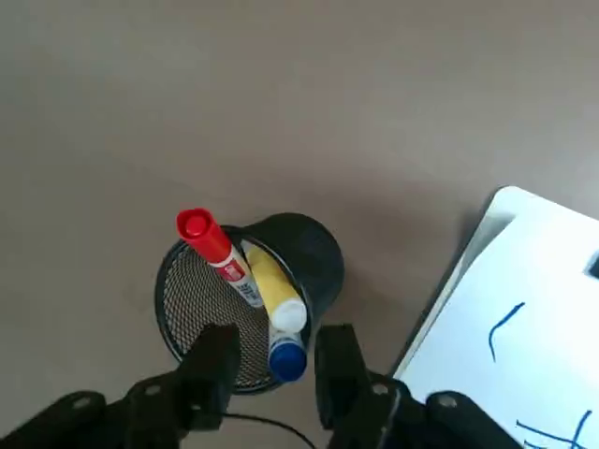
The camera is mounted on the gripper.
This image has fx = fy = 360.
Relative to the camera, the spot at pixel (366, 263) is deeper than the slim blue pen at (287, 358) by 116 millimetres.
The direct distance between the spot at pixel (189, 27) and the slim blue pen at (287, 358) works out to 256 millimetres.
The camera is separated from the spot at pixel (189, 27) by 274 millimetres.
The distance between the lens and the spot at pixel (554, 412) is 230 millimetres.
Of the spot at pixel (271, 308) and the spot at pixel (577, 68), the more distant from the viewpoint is the spot at pixel (577, 68).
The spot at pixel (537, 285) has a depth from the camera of 222 millimetres.
